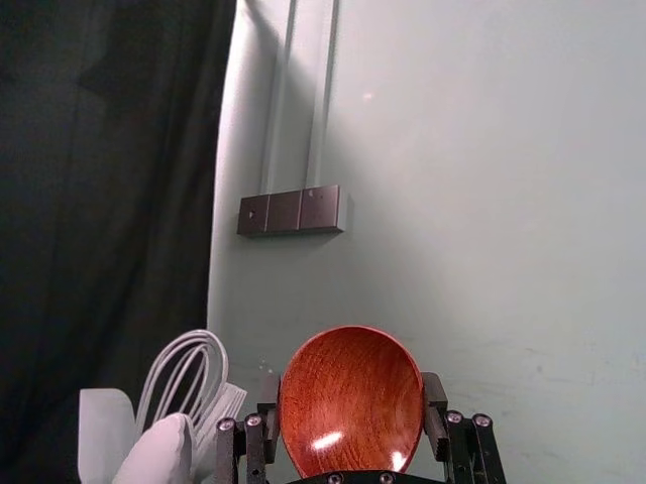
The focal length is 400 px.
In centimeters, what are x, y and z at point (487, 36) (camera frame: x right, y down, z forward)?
(31.4, -39.4, 75.1)

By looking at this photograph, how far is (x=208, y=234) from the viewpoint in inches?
40.12

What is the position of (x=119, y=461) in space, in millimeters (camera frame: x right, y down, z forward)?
(-134, 144, 260)

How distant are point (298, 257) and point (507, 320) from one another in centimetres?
43.3

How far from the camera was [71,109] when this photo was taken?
2.772ft

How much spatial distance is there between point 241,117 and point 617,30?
821 millimetres

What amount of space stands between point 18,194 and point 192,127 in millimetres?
423

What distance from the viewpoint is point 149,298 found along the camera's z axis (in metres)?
0.90

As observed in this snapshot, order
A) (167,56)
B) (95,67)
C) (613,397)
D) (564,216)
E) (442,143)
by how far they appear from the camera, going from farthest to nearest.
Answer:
(167,56)
(95,67)
(442,143)
(564,216)
(613,397)

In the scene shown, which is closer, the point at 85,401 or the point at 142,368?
the point at 85,401

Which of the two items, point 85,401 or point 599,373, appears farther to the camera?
point 599,373

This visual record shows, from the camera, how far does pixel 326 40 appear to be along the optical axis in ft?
3.17

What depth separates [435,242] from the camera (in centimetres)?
72.6

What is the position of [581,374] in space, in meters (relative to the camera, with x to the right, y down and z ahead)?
(0.380, 0.193, 0.577)

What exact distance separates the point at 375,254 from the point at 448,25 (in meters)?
0.49

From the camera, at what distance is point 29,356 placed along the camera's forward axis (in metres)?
0.75

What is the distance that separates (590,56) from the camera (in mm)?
651

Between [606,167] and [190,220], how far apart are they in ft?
2.82

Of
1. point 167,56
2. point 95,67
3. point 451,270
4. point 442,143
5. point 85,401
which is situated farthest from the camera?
point 167,56

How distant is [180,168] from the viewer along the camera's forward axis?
3.254 ft

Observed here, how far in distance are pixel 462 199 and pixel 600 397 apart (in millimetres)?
366

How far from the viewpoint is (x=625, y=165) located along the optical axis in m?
0.60

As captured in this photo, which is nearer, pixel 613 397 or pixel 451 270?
pixel 613 397
